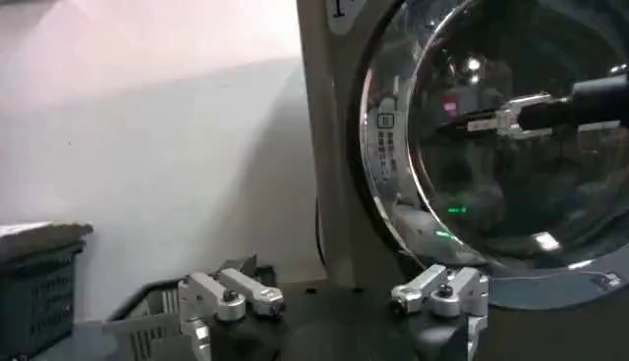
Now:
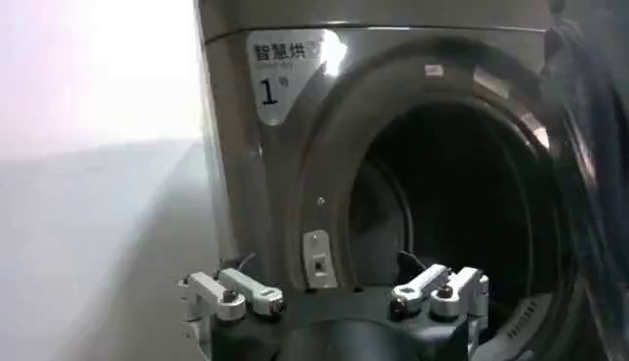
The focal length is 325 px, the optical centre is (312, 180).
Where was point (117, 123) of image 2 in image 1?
[242, 45]
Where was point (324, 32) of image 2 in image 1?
out of view
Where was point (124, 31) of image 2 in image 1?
out of view
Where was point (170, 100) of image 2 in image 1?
[283, 22]
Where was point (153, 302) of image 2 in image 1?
[269, 192]
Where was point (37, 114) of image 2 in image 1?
[188, 40]
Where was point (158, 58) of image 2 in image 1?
out of view
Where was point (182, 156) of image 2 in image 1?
[292, 73]
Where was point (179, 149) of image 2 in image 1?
[289, 67]
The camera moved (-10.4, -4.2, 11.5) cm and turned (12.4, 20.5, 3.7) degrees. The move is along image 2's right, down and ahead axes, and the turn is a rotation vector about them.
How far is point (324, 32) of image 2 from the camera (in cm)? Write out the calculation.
In image 1: out of view, so can't triangulate
Depth ≈ 41.7 cm
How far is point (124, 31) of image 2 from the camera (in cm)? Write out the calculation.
In image 1: out of view, so can't triangulate
Depth ≈ 108.9 cm
